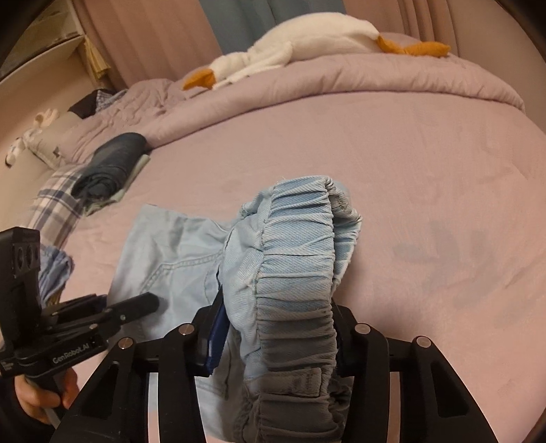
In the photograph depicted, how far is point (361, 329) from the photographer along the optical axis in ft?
0.23

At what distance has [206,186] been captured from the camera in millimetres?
302

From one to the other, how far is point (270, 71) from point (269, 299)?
530 millimetres

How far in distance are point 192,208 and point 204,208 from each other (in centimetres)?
2.4

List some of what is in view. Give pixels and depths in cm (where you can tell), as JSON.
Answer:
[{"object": "elastic waistband", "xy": [295, 273], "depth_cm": 8.4}, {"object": "pants", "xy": [159, 222], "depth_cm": 22.0}, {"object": "plaid cloth", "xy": [55, 201]}]

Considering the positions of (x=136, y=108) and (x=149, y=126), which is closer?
(x=149, y=126)

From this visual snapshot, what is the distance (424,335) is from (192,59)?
134.0cm

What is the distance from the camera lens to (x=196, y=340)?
0.07 m

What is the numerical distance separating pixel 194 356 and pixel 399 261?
0.15m

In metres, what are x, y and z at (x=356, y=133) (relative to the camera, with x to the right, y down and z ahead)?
(0.116, -0.126, 0.273)

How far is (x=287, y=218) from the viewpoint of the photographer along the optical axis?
9.4 cm

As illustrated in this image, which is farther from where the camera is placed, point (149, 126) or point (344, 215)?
point (149, 126)

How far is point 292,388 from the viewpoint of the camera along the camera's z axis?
0.230 feet

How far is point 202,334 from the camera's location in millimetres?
73

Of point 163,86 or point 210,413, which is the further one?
point 163,86

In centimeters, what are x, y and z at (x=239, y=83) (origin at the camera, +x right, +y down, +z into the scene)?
(-8.2, -33.9, 44.9)

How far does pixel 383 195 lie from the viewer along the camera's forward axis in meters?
0.19

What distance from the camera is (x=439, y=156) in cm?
19.6
